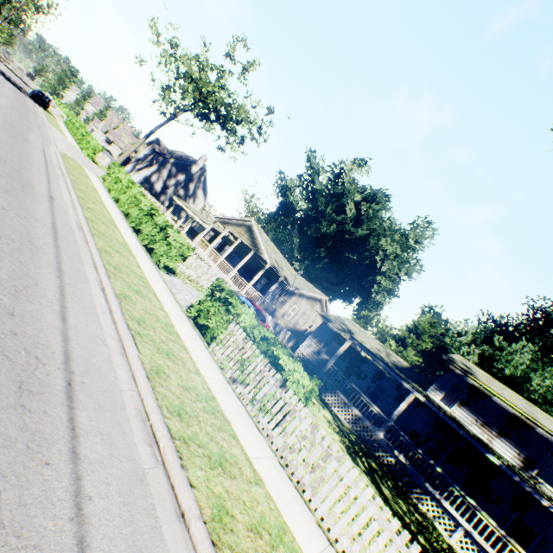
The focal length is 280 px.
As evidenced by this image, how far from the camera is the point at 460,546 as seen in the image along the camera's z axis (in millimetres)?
13945

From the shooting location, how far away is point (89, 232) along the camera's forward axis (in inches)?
359

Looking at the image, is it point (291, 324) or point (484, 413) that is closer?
point (484, 413)

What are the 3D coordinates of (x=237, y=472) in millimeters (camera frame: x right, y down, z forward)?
(-670, 3334, 4711)

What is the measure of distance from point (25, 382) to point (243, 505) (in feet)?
11.2

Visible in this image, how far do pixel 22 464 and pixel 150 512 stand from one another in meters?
1.43

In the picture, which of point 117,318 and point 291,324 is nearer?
point 117,318

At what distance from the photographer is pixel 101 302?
616 cm

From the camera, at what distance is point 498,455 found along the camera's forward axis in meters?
14.7

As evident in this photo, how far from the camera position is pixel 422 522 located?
11.7 m

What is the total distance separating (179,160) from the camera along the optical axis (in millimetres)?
44875

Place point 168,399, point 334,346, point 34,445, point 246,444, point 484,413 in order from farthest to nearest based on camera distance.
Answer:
point 334,346 → point 484,413 → point 246,444 → point 168,399 → point 34,445

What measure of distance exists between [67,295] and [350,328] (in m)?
24.8

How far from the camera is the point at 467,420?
18672 mm

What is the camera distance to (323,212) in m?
58.8

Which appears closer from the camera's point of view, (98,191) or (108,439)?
(108,439)

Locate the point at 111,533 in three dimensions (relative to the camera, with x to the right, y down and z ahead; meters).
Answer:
(-1.58, 2.46, 2.65)

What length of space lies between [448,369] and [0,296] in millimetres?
24435

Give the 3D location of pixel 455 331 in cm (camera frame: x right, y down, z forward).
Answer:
(2422, 741, 3734)

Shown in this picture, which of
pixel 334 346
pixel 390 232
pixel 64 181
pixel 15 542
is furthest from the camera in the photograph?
pixel 390 232

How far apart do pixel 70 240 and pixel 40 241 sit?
143 cm

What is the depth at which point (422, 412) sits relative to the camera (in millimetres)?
19938

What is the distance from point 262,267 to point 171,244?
17.9 metres
